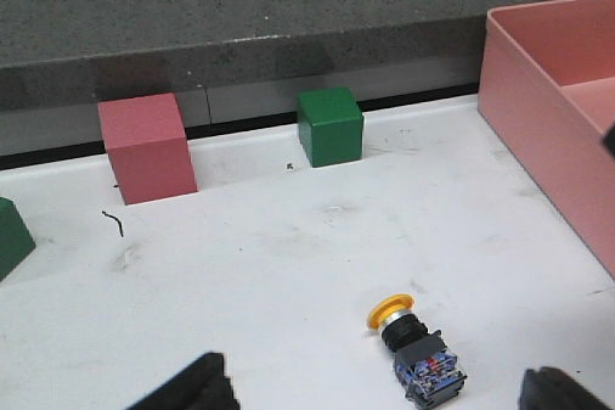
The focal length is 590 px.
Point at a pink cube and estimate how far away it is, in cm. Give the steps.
Pixel: (144, 136)
Edges: (135, 97), (157, 198)
Apparent size = √((157 - 135)² + (198 - 97)²) = 103 px
Real size ≈ 8.2 cm
Distance from the camera = focal length · real size / apparent size = 590 · 8.2 / 103 = 47.0 cm
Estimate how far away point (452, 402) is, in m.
0.411
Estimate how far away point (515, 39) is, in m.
0.578
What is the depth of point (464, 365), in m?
0.431
